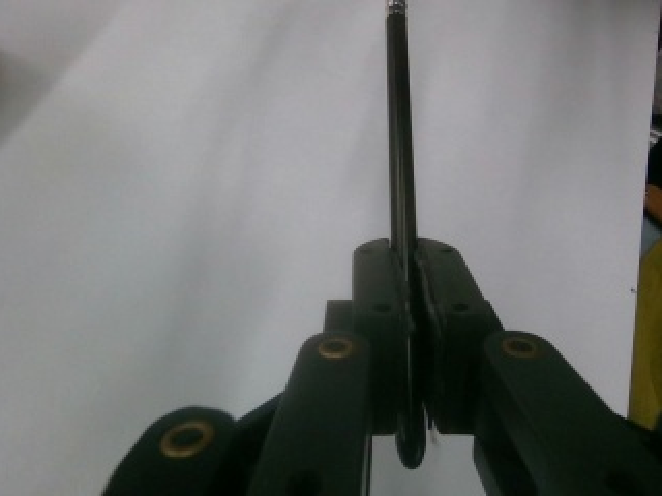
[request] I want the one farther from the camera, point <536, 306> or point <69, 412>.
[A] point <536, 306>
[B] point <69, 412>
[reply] [A]
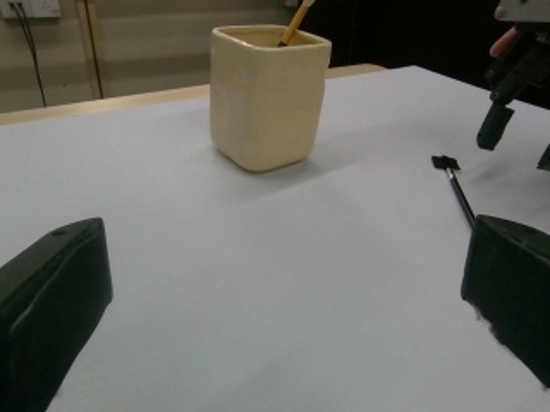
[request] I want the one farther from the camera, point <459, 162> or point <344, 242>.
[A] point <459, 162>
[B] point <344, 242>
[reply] [A]
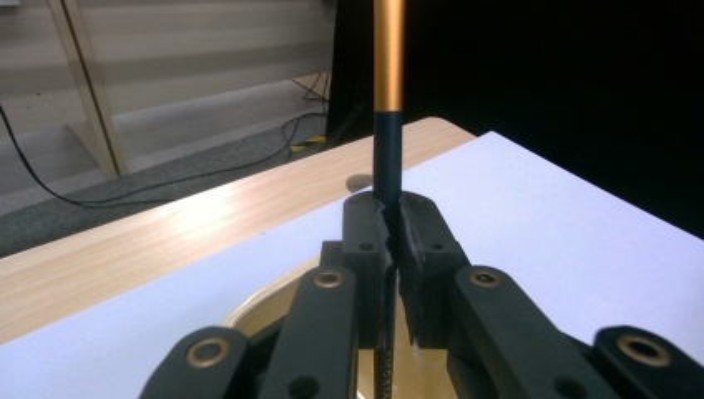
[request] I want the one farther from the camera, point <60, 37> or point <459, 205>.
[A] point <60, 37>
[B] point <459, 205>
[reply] [A]
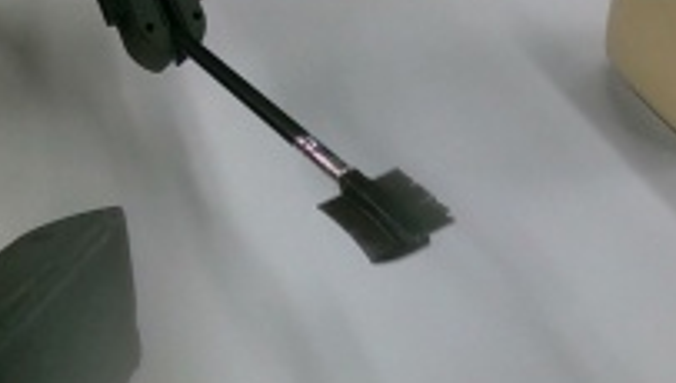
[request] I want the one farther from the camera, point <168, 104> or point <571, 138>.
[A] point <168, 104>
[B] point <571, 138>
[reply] [A]
